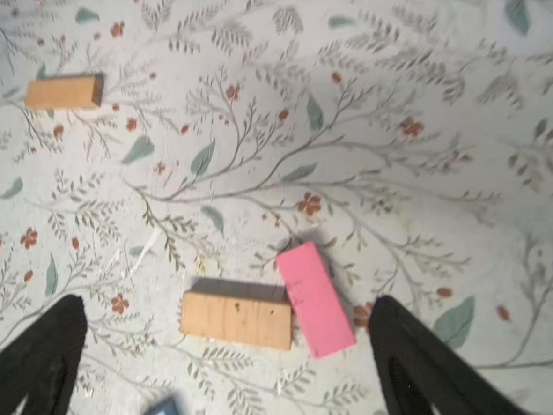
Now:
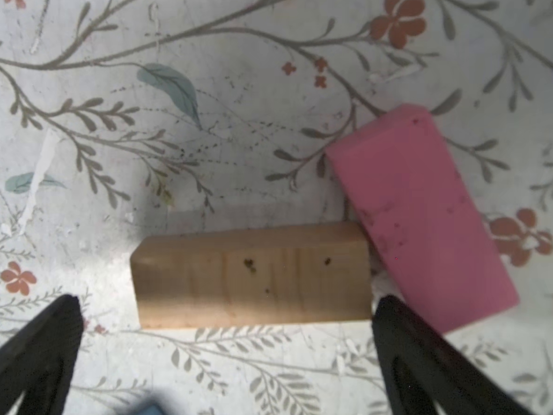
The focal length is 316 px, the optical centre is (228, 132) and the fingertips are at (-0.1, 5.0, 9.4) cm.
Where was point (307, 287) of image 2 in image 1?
[261, 324]
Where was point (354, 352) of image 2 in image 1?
[286, 379]
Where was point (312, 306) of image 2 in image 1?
[262, 335]
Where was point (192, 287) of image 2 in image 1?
[208, 313]
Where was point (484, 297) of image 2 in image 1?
[339, 338]
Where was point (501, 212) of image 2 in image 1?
[358, 302]
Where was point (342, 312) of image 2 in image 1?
[276, 342]
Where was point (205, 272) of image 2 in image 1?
[216, 306]
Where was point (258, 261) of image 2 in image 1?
[241, 305]
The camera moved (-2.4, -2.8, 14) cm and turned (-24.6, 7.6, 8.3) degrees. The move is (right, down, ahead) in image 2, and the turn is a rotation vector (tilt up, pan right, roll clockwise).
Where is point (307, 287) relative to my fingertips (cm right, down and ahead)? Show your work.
Match in image 1: (261, 324)
Lens distortion: small, but non-square pixels can throw off triangulation
Depth by eye ≈ 9.6 cm
Right of the camera ≈ 2.4 cm
Down from the camera ≈ 4.4 cm
From the fingertips = (right, down, depth) − fingertips = (2.4, 4.4, 9.6) − (-0.1, 5.0, 9.4) = (2.5, -0.6, 0.2) cm
Between the fingers? maybe
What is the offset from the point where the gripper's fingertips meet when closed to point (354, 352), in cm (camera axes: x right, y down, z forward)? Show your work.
Match in image 1: (286, 379)
Lens distortion: small
Without the rotation = (286, 379) rotated by (24.6, -7.6, -8.3) degrees = (256, 200)
Parallax in y = 200 − 352 = -152 px
Pixels from centre = 200 − 132 = 68 px
Depth = (focal length × move down − pixels from centre × move ahead) ÷ parallax = (316 × (-2.8) − 68 × 14) ÷ (-152) = (-884.8 − 952) ÷ (-152) = -1836.8 ÷ (-152) = 12.1 cm
Right of the camera ≈ 4.9 cm
Down from the camera ≈ 7.9 cm
From the fingertips = (right, down, depth) − fingertips = (4.9, 7.9, 12.1) − (-0.1, 5.0, 9.4) = (5.0, 2.9, 2.7) cm
Between the fingers? no
